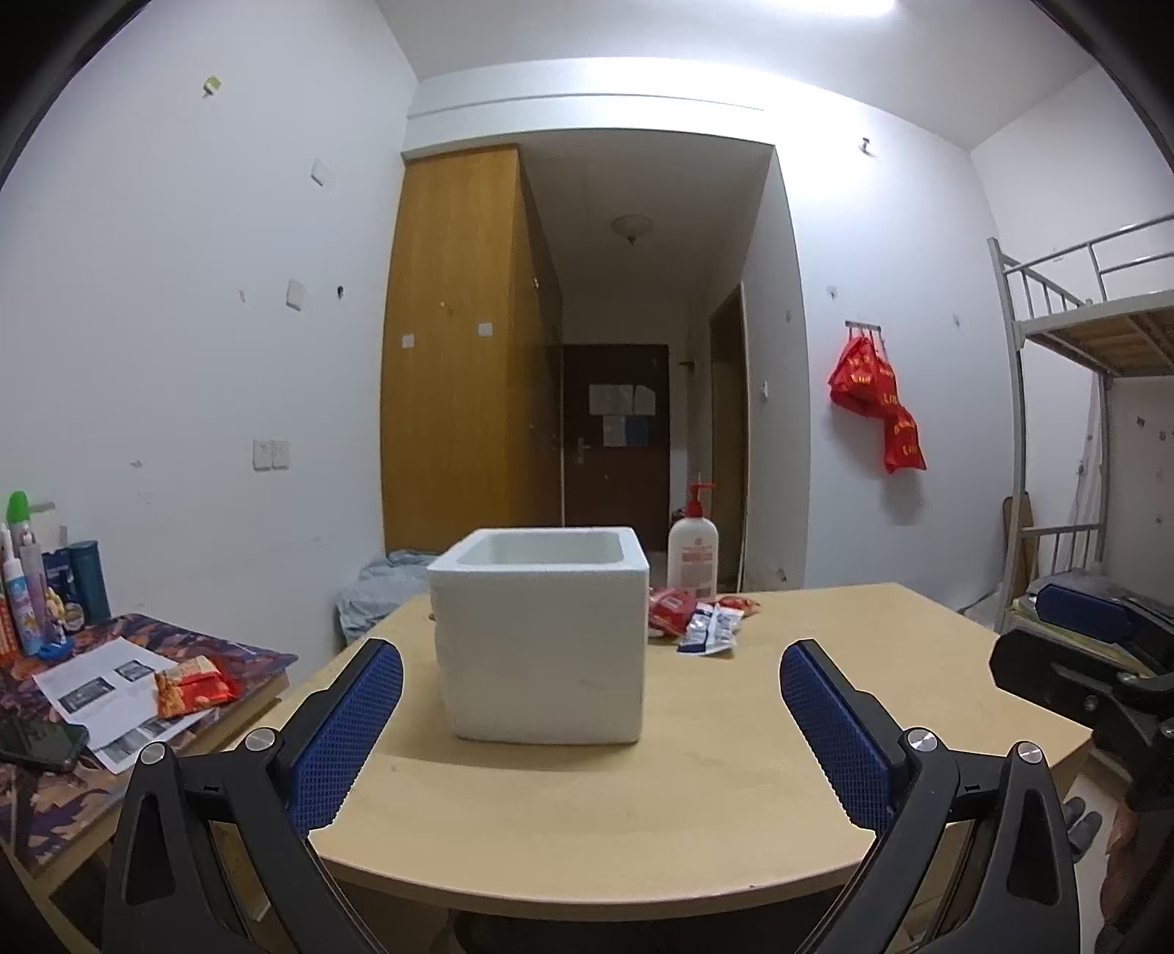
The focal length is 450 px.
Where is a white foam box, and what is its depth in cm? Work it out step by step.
Pixel: (540, 614)
Edges: (435, 635), (646, 635)
Span in the image = 646 − 435 = 211 px
Real span ≈ 16.8 cm
Depth = focal length × real span / span in the image = 450 × 16.8 / 211 = 35.8 cm
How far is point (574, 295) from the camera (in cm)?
418.7
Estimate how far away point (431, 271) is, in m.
1.76
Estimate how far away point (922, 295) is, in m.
1.59
